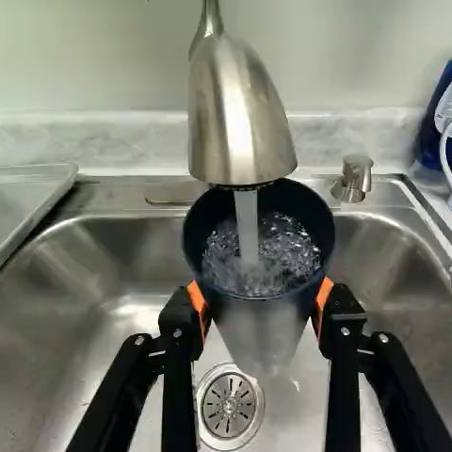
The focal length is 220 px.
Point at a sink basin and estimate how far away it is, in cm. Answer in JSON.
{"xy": [90, 282], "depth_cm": 37.5}
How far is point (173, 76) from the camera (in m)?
0.335
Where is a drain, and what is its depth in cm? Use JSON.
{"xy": [230, 400], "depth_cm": 36.2}
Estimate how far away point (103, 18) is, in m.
0.283
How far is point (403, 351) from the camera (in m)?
0.111
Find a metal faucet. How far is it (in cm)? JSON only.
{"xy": [241, 140], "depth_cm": 9.3}
